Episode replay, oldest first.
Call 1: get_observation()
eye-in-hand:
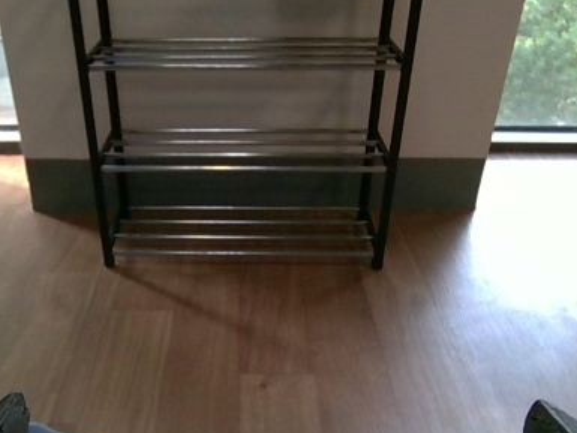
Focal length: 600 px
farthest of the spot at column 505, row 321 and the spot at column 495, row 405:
The spot at column 505, row 321.
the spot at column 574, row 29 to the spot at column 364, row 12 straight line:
75.1 cm.
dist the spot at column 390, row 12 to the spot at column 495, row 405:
68.2 cm.
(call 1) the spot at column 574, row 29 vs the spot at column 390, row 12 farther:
The spot at column 574, row 29.
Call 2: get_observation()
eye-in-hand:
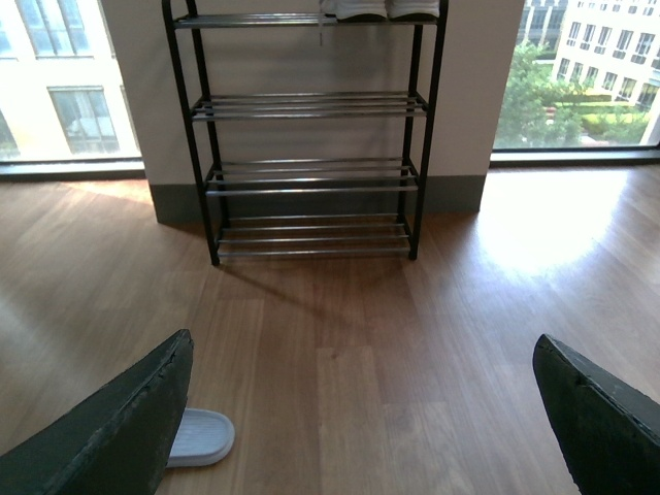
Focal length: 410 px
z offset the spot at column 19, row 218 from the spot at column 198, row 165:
27.4 cm.
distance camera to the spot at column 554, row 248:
107.2 cm.
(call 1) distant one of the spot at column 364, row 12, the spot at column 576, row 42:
The spot at column 576, row 42.
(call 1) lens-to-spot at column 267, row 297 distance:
100.0 cm.
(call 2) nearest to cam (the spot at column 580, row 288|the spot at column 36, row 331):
The spot at column 36, row 331.
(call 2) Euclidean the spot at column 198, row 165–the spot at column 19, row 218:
67.8 cm.
